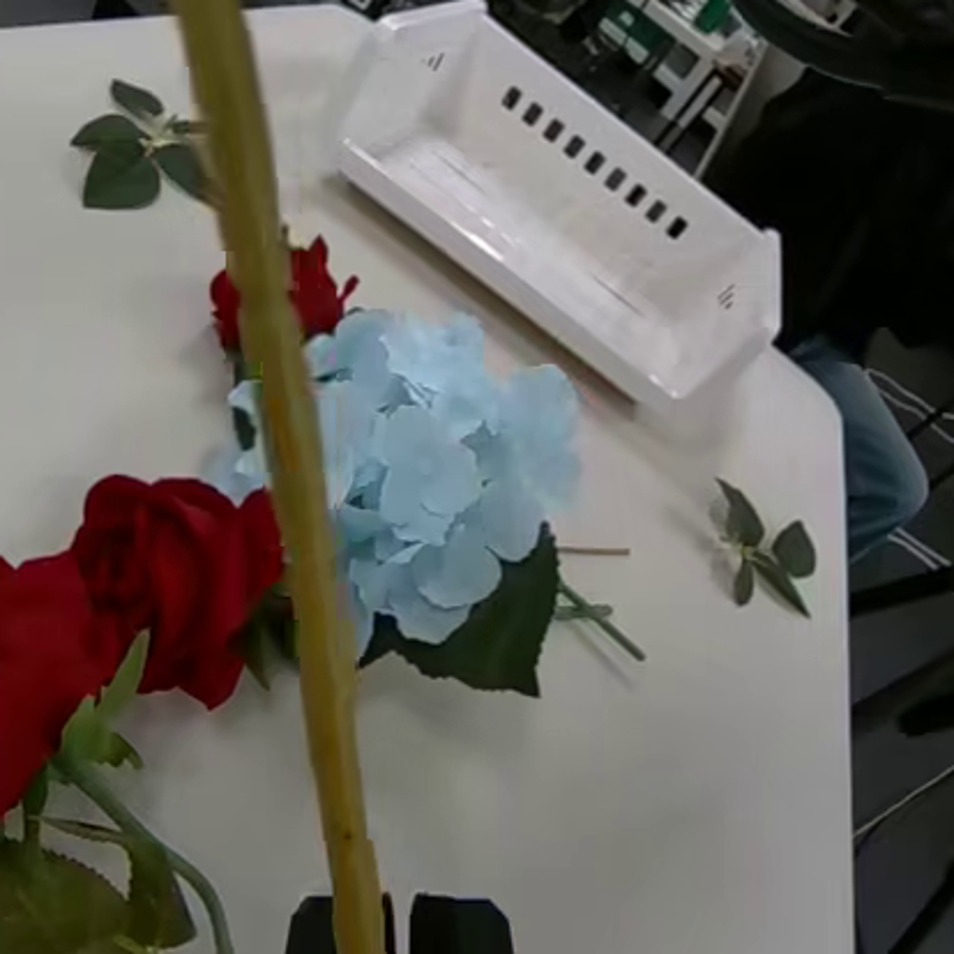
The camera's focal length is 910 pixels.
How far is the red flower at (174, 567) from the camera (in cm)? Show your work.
Actual span ≈ 7.8 cm
Opposite edges: (147, 693), (194, 479)
Span in pixels = √((194 - 147)² + (693 - 479)²) = 219 px
Distance = focal length × actual span / span in pixels = 910 × 7.8 / 219 = 32.4 cm
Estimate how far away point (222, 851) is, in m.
0.317
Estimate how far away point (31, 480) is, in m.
0.377
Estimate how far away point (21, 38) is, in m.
0.602
